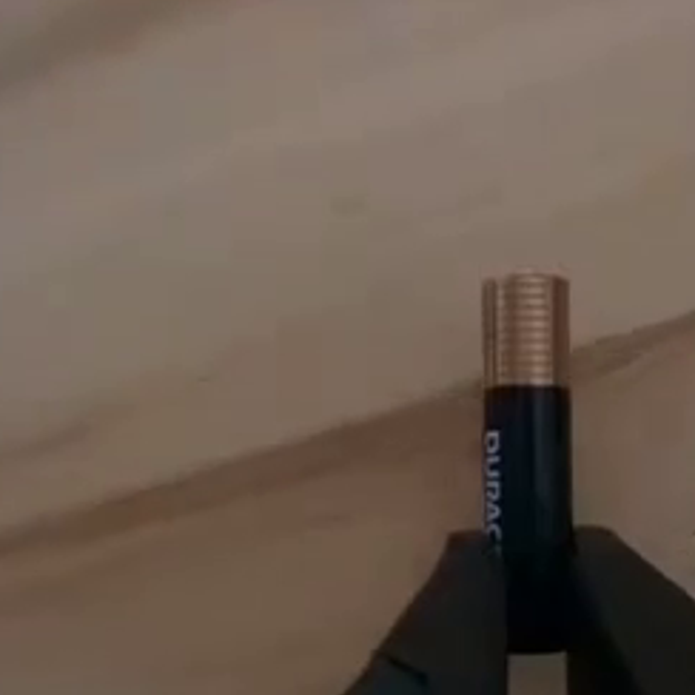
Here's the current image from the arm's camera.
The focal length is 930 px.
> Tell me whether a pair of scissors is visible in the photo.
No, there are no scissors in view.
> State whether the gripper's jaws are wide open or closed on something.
Closed on an object.
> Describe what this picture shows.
Dark gripper jaws hold a black battery with a copper-colored end over a wood-grain surface.
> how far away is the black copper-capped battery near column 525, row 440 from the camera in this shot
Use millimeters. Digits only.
104
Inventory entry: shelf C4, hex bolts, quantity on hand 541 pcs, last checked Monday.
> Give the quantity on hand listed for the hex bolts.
541 pcs
